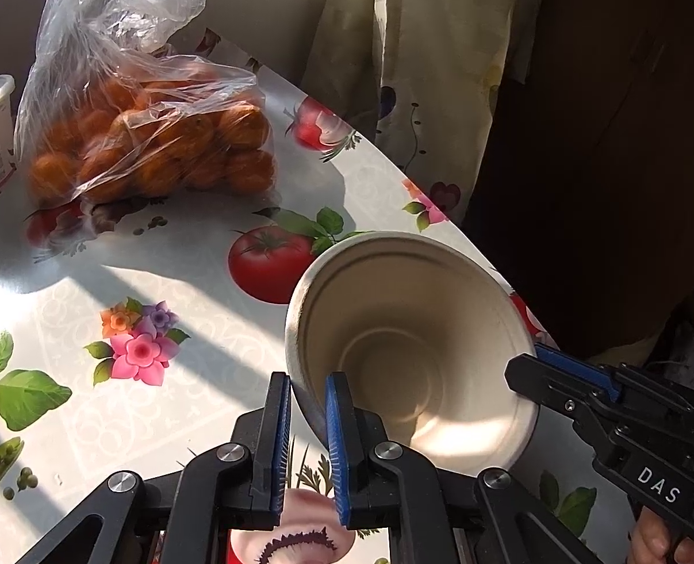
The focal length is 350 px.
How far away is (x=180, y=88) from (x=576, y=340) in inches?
39.60

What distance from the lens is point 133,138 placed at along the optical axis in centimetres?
19.3

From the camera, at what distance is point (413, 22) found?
323 mm

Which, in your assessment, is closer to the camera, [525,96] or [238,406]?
[238,406]

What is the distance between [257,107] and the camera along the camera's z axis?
0.23m

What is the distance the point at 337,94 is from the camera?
54.3cm

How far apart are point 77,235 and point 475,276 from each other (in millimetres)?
257

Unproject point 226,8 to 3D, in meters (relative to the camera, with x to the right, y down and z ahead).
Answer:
(-0.159, -0.402, 0.377)

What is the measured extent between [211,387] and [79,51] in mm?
239

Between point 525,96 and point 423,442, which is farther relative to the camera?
point 525,96

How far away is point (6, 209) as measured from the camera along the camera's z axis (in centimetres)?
18.1

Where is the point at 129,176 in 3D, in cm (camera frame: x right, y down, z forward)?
(-14.8, -7.5, 20.4)

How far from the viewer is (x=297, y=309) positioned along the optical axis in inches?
5.58

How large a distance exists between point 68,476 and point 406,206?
0.943 ft

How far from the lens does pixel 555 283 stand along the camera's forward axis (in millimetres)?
812

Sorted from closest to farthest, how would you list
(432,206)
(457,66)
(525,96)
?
(432,206)
(457,66)
(525,96)

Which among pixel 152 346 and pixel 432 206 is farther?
pixel 432 206

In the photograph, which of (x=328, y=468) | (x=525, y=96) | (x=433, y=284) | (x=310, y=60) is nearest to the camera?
(x=328, y=468)

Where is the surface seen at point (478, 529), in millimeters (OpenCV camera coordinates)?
(33, 58, 65)

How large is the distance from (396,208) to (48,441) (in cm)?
28.3

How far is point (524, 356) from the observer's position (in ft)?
0.49

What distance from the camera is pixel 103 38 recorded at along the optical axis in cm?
15.2

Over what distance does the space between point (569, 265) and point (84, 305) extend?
3.086 feet
